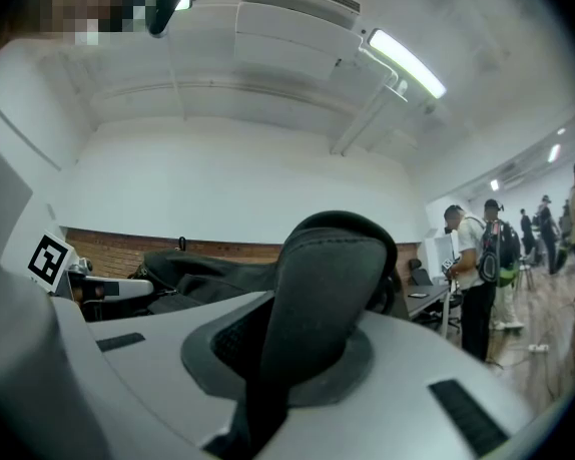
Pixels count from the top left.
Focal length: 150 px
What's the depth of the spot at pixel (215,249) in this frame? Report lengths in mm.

Approximately 1402mm.

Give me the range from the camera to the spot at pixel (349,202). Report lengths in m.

Looks like 1.821m.

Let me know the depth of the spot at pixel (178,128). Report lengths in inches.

Looks like 53.4in.

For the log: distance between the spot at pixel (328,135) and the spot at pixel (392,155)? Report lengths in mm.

Best guess: 1377mm.

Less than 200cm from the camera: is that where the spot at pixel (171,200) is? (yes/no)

Yes.

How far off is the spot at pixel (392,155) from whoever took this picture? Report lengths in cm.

About 230.9cm.

